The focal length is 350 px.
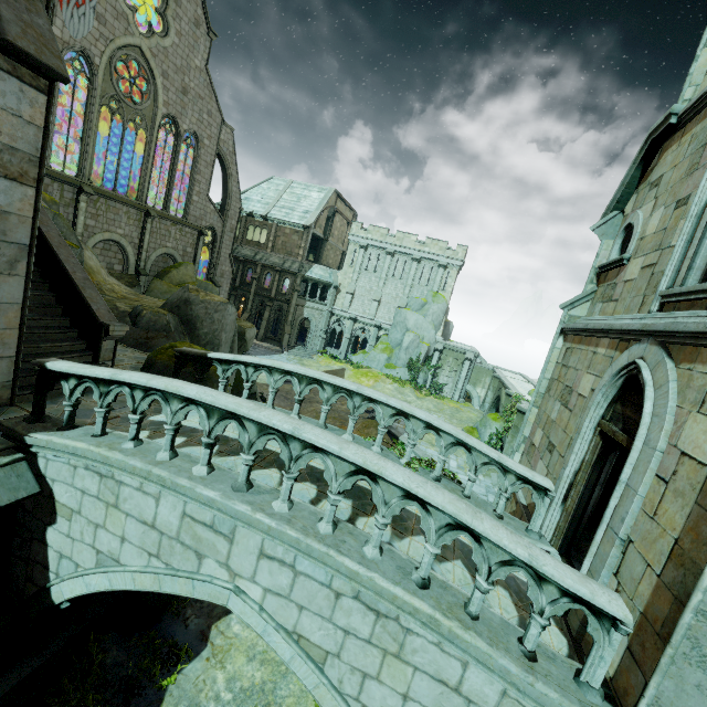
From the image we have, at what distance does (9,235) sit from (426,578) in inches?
337

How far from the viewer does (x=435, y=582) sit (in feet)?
14.8

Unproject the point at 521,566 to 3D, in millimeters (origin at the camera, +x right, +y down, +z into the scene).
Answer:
(1919, 2423, 4027)

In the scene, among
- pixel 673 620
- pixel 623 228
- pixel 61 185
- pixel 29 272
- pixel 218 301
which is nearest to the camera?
pixel 673 620

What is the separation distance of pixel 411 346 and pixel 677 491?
35.3 metres

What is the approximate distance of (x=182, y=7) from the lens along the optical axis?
80.7 feet

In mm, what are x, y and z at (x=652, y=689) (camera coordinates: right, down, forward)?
(2756, 3102, 3260)

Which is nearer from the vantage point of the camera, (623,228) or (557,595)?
(557,595)

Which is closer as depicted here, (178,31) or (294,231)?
(178,31)

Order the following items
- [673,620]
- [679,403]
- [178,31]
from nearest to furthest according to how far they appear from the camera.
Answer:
[673,620], [679,403], [178,31]

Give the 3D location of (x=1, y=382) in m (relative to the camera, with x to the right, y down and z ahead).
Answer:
(-6.62, 0.55, 6.65)

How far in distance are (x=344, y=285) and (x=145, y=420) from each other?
3756 cm

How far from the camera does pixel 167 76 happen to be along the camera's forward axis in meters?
25.1

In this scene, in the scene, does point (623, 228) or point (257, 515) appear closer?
point (257, 515)

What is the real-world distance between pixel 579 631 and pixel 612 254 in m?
8.13

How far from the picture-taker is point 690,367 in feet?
14.6

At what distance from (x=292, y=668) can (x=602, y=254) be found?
11033mm

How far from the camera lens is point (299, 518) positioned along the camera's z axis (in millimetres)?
4750

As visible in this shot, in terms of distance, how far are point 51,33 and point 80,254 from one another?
10.4 meters

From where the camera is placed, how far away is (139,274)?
26812 mm

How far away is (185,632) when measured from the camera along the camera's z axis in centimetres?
959

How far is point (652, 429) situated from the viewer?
186 inches

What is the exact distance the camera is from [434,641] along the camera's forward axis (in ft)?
13.8
